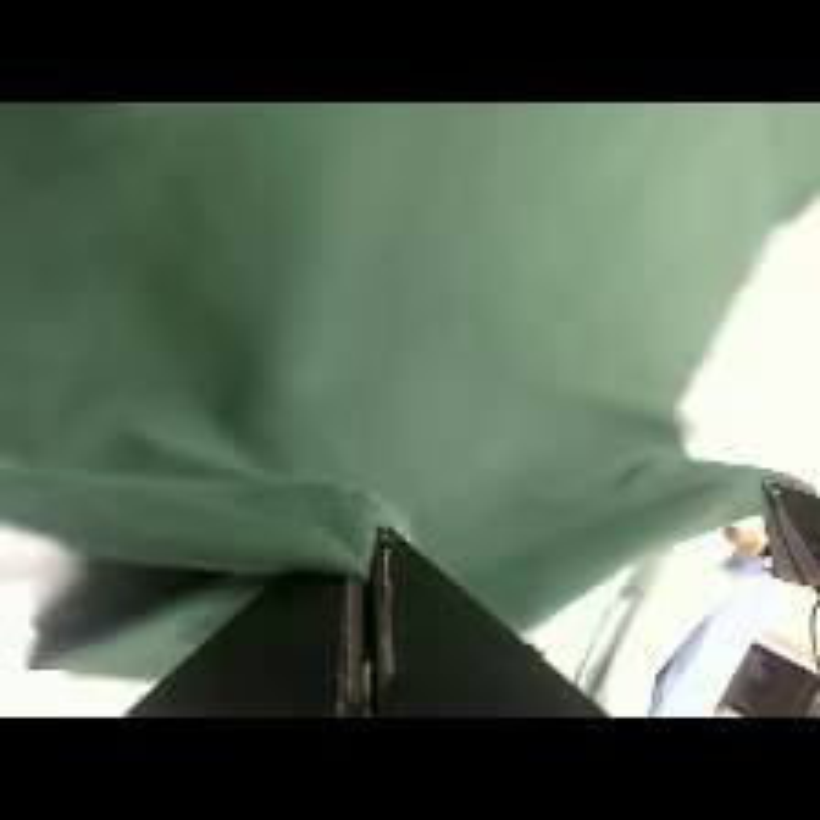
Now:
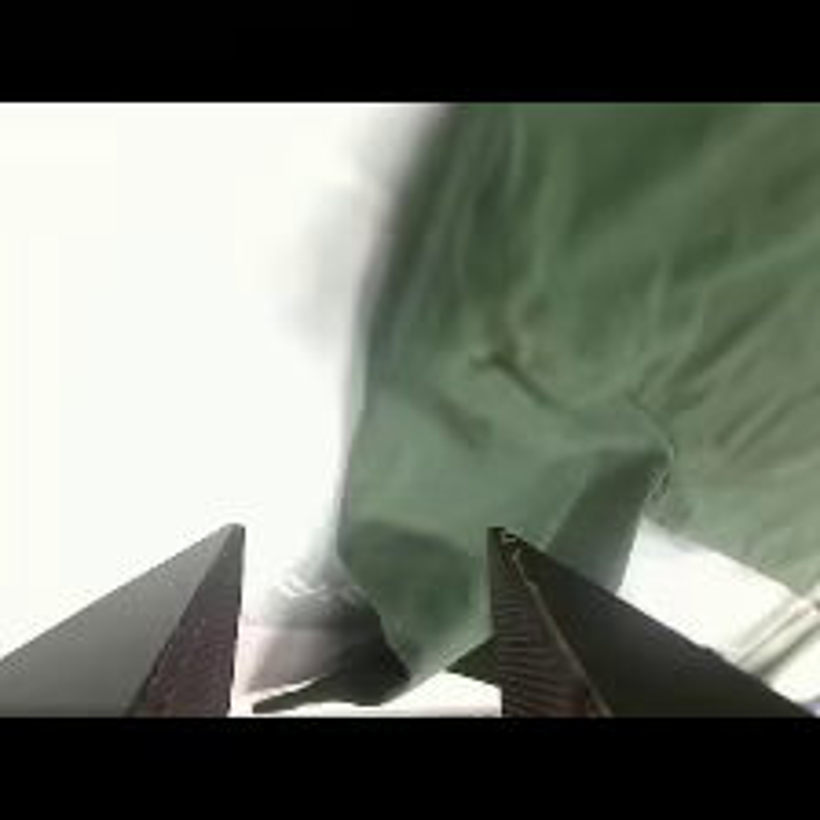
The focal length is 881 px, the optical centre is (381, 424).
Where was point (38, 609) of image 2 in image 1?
out of view
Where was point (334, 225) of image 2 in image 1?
out of view
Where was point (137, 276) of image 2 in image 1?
out of view
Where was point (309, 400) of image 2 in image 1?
out of view
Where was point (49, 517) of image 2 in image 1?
out of view
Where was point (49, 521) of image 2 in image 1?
out of view
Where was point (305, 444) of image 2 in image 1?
out of view
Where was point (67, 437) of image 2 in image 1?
out of view
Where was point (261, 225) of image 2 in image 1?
out of view
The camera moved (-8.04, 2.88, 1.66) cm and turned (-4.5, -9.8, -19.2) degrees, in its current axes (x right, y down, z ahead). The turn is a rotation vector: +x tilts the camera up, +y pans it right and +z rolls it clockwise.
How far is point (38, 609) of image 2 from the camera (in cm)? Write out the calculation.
Same point in image 1: out of view, so can't triangulate
Depth by eye ≈ 23.1 cm
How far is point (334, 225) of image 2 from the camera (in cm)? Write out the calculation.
Same point in image 1: out of view, so can't triangulate
Depth by eye ≈ 19.6 cm
